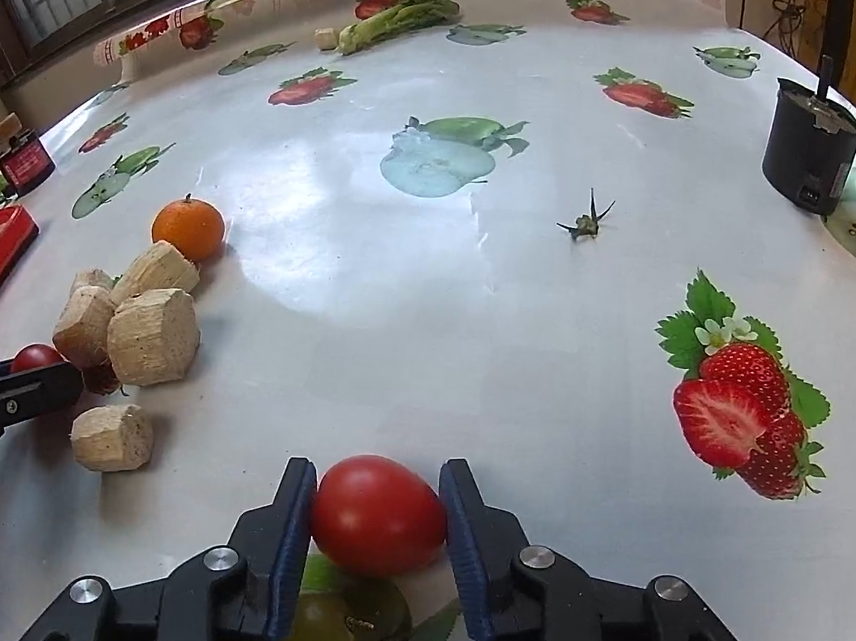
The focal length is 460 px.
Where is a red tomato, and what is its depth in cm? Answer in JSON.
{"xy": [377, 518], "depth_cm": 10.3}
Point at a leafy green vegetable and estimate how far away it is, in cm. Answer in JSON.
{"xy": [427, 8], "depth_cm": 38.4}
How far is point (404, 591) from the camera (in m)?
0.113
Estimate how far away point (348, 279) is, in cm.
18.6
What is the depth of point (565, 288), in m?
0.163
